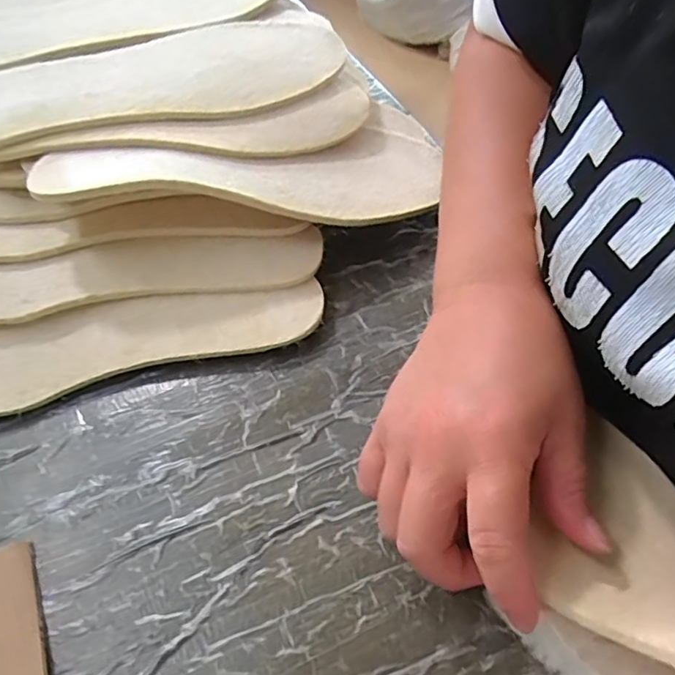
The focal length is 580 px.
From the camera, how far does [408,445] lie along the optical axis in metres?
0.243

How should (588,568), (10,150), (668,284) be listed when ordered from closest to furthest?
(668,284)
(588,568)
(10,150)

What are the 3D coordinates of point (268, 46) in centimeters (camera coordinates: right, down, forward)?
(-4.9, -20.5, 41.2)

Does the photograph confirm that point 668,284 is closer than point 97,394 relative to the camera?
Yes

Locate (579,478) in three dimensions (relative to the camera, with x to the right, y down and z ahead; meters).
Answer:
(0.099, 0.058, 0.237)

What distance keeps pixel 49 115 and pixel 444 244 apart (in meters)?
0.255

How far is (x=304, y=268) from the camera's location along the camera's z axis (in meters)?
0.364

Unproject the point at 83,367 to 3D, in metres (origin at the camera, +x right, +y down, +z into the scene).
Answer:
(-0.147, 0.017, 0.334)

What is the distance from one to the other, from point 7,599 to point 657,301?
302mm

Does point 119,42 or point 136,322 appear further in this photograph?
point 119,42

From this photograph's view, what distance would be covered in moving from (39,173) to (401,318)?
0.765ft

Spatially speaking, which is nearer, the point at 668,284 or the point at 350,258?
the point at 668,284

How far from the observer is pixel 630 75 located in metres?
0.213

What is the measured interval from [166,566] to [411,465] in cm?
13.1

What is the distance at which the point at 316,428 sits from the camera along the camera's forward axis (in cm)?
31.9

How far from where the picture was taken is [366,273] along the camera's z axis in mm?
386

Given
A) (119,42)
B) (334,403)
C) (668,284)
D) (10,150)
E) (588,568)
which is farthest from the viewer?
(119,42)

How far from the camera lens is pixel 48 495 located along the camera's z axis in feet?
0.981

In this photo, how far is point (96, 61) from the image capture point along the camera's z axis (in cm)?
38.7

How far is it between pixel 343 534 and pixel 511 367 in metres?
0.119

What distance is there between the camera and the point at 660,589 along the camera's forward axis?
0.746 ft

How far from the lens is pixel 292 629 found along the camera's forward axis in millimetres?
256

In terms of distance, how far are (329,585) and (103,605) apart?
10.5cm
